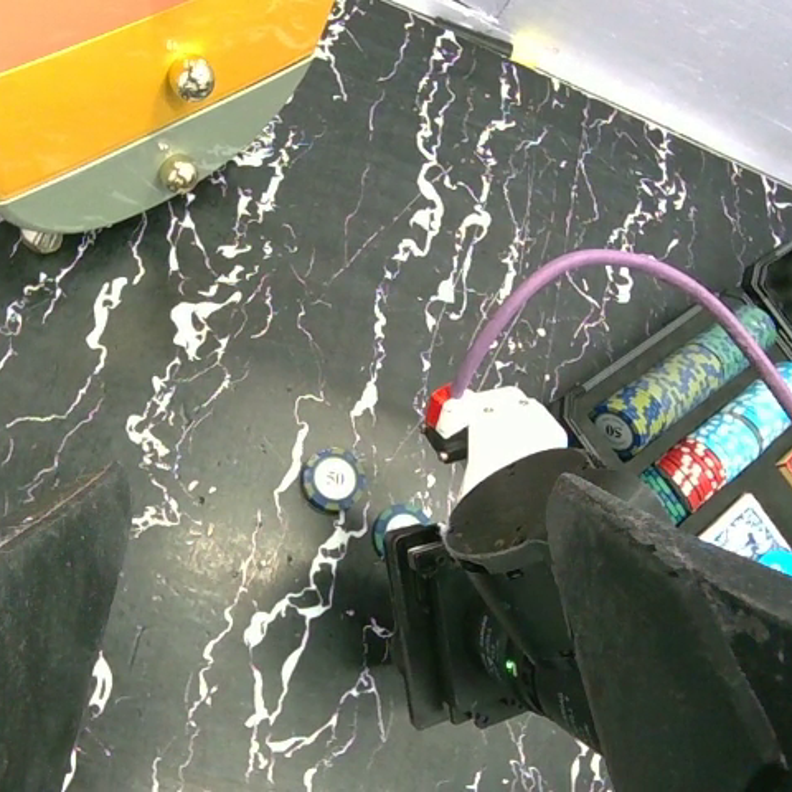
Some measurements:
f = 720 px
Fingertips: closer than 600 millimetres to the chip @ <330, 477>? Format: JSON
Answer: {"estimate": true}
